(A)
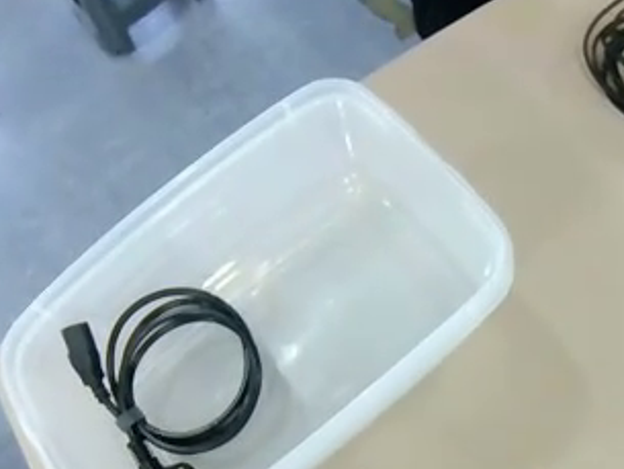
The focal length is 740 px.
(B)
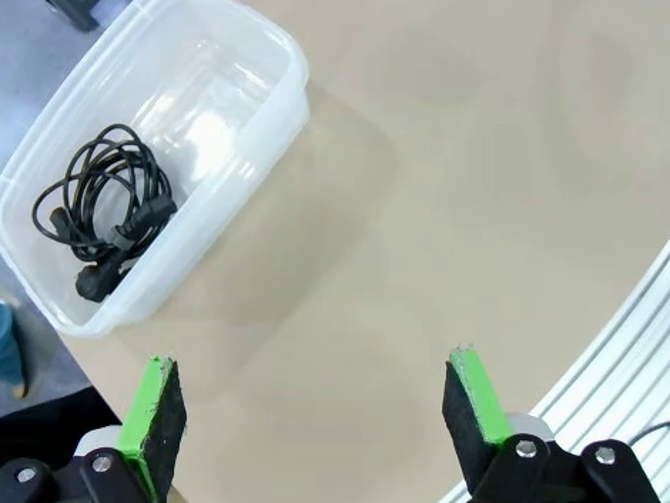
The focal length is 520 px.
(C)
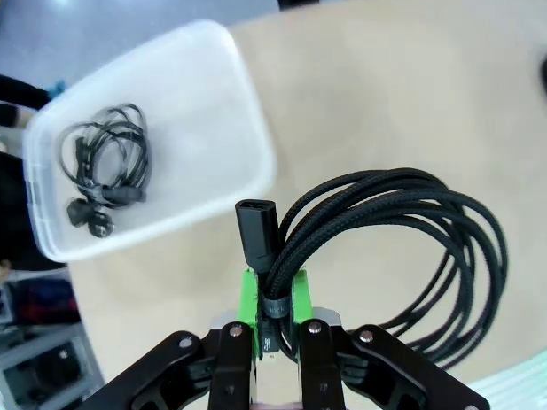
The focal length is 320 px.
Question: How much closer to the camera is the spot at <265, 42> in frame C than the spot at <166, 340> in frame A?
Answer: 16.7 cm

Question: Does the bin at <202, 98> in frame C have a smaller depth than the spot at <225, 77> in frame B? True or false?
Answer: true

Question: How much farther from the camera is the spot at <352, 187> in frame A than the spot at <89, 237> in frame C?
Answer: 18.0 cm

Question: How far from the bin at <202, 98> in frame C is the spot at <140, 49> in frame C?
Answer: roughly 11.8 cm

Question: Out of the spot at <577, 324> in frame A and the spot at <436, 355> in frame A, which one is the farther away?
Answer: the spot at <577, 324> in frame A

